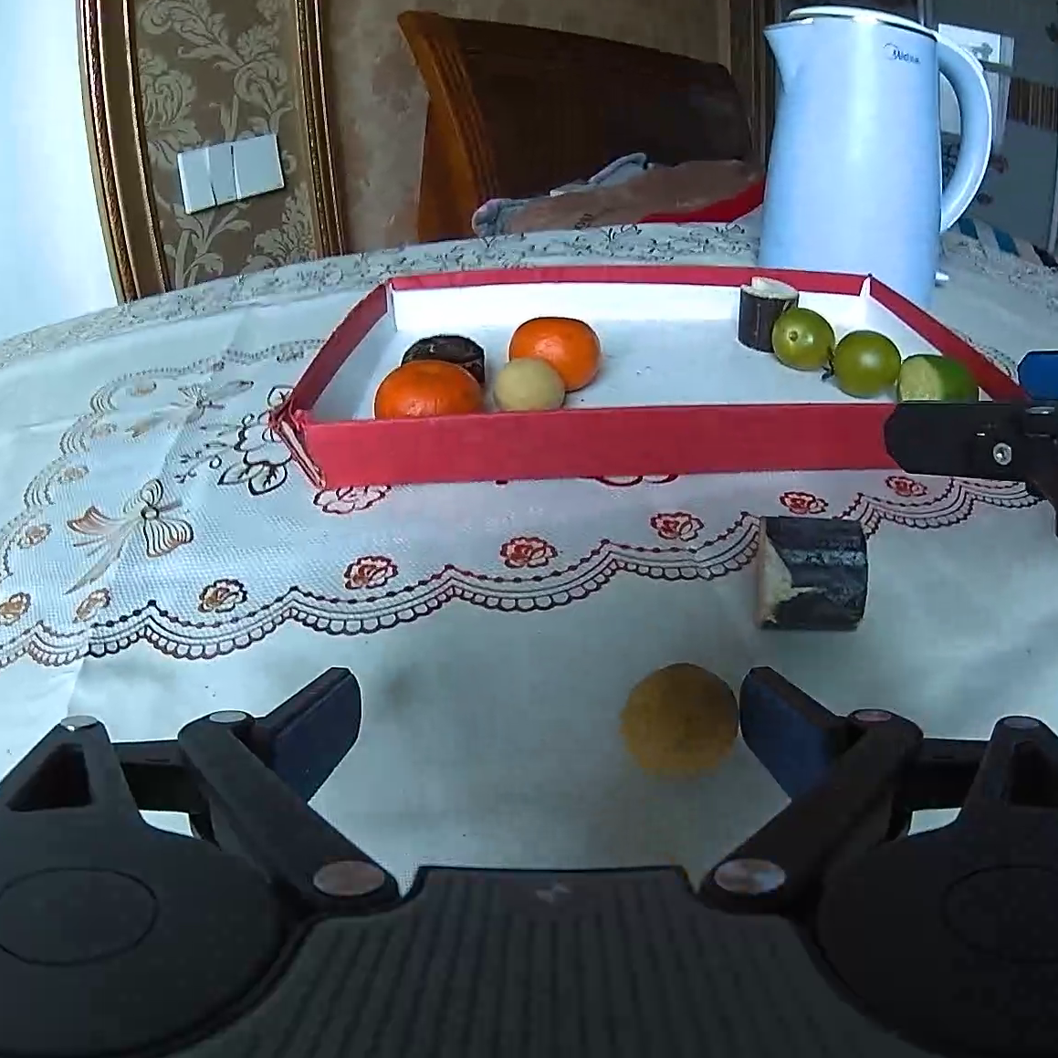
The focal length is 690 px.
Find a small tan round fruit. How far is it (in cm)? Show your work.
Location: (529, 385)
Opposite edges: (493, 384), (564, 384)
Size in the image = 564 - 493 = 71 px
Actual size: about 3.1 cm
Distance = focal length * actual size / size in the image = 690 * 3.1 / 71 = 30.1 cm
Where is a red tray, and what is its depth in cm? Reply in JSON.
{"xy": [656, 332], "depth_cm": 38.8}
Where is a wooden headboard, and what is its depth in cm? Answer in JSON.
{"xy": [529, 109], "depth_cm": 126.0}
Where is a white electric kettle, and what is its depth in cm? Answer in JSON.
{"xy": [859, 196], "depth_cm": 42.2}
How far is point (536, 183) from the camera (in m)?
1.298
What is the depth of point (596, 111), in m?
1.482
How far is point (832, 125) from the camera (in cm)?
40.5
